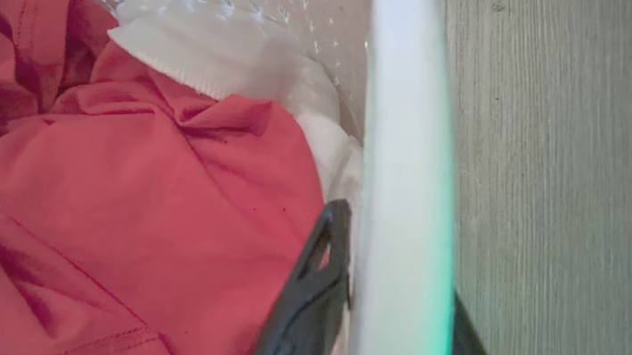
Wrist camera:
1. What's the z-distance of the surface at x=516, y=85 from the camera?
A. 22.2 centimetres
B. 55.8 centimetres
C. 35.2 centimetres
A
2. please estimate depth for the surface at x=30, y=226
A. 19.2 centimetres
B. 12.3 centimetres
A
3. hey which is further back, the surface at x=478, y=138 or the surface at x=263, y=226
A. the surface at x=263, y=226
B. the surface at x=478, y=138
B
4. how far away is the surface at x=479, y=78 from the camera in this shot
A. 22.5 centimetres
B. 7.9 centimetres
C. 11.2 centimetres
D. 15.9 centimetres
A
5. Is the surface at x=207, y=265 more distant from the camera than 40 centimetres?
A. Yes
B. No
B
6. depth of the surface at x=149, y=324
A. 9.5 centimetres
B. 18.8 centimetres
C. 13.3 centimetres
B
